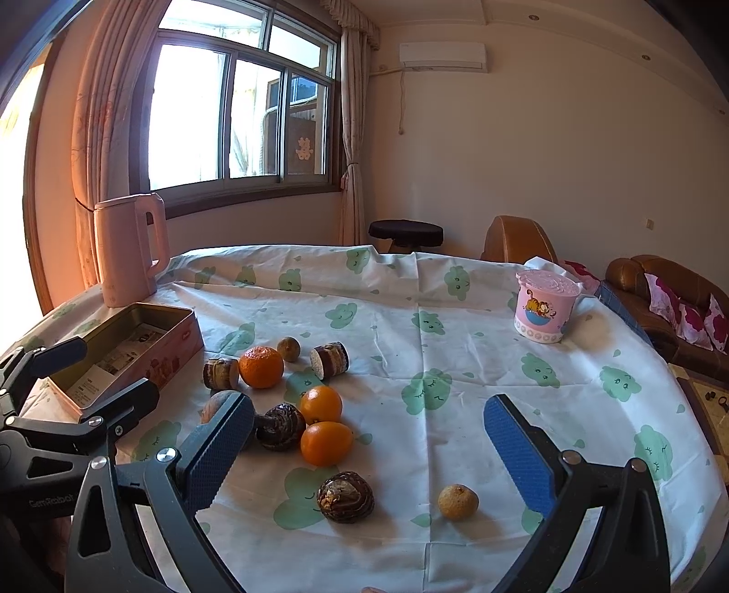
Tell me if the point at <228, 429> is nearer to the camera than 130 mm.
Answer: Yep.
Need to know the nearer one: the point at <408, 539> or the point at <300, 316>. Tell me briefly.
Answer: The point at <408, 539> is nearer.
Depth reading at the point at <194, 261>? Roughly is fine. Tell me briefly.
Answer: Depth: 500 mm.
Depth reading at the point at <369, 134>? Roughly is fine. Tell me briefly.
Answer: Close to 2287 mm.
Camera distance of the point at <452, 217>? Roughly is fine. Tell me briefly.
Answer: Maybe 2349 mm.
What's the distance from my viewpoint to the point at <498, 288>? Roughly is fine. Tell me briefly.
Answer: Around 447 mm.
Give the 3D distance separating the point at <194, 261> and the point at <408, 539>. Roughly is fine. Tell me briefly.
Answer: I'd say 592 mm.
